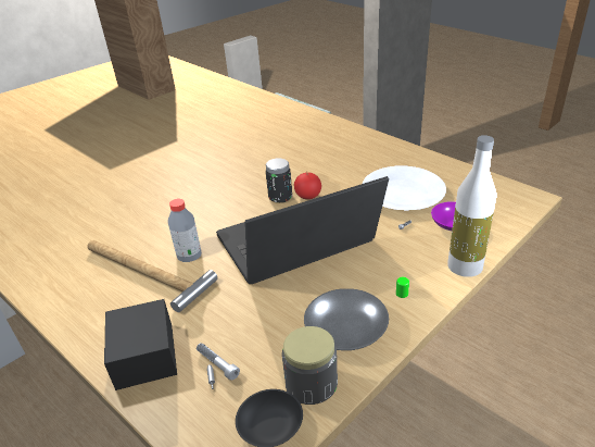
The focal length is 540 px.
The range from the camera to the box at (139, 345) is 0.93 metres.
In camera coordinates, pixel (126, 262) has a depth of 1.20 metres.
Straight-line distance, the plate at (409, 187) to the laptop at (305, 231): 0.44 metres.
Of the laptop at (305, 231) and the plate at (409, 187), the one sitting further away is the plate.
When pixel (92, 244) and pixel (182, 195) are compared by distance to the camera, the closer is pixel (92, 244).
